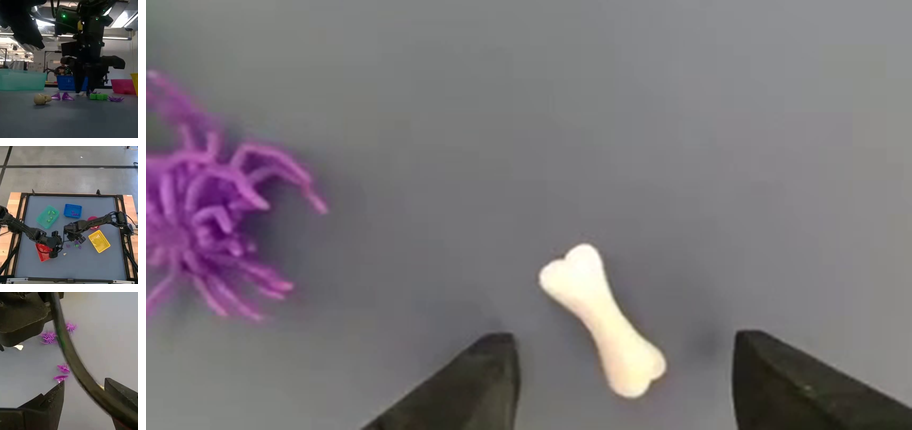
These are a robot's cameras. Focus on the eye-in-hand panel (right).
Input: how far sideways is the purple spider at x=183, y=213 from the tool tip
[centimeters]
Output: 5.8cm to the left.
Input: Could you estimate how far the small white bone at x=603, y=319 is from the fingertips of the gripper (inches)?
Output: The fingertips are 0.4in from the small white bone at x=603, y=319.
